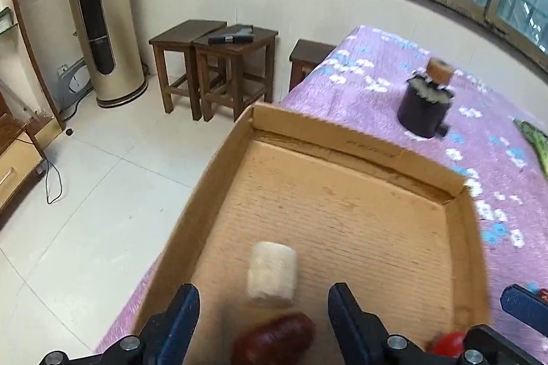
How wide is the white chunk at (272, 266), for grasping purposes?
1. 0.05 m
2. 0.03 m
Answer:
2. 0.03 m
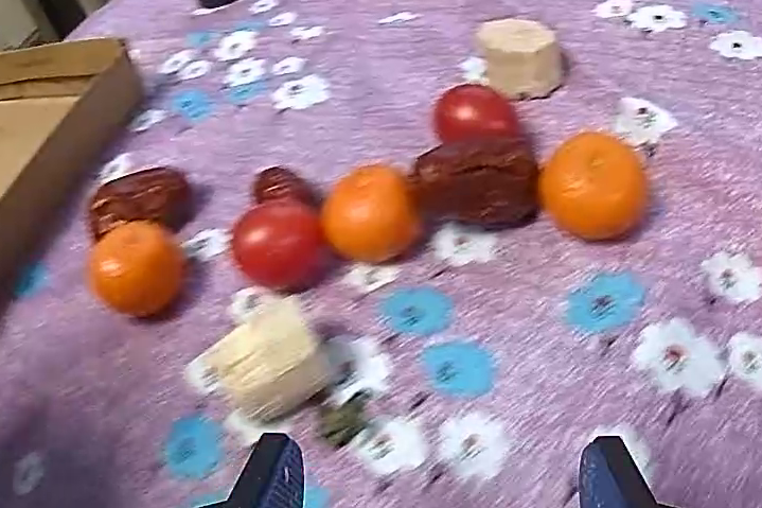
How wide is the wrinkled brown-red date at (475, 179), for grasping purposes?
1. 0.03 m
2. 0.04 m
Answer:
1. 0.03 m
